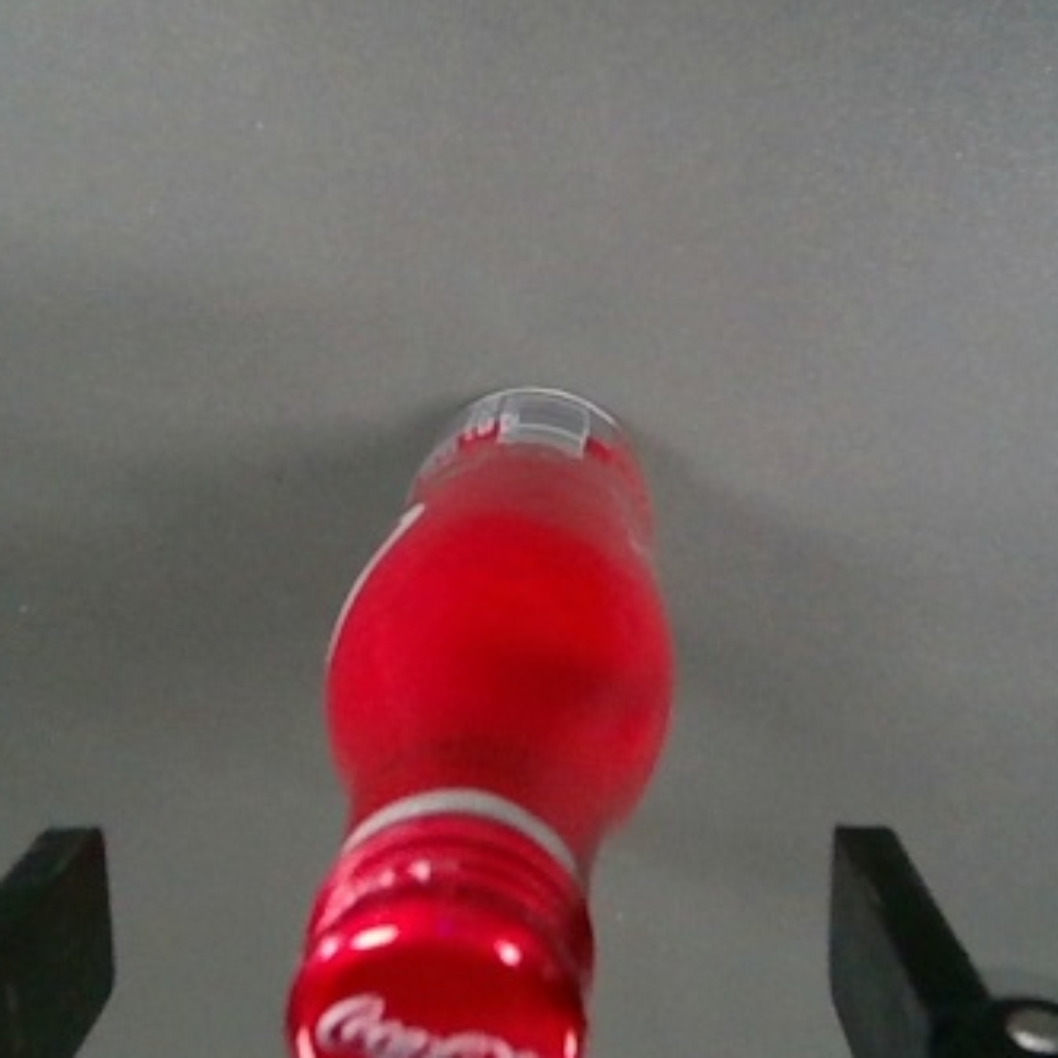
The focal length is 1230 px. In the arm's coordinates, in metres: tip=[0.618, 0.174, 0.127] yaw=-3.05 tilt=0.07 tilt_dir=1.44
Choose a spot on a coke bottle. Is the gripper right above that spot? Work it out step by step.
Coke bottle: at (492, 775)
Where the gripper would land: (456, 850)
Gap right in the picture ≈ 0.006 m
Gap up in the picture ≈ 0.020 m
Picture right, in the arm's axes = (cos(yaw), sin(yaw)) = (cos(-3.05), sin(-3.05)) = (-0.996, -0.091)
Picture up, in the arm's axes = (-sin(yaw), cos(yaw)) = (0.091, -0.996)
Move = gap right · picture right + gap up · picture up = 0.006 · (-0.996, -0.091) + 0.020 · (0.091, -0.996) = (-0.004, -0.020) m
Goal = tip + move = (0.618, 0.174) + (-0.004, -0.020) = (0.614, 0.154) m
Length of the move = √((-0.004)² + (-0.020)²) = 0.02040 m
Lined up (within 0.02 m)? 0.02040 ≥ 0.02, so no
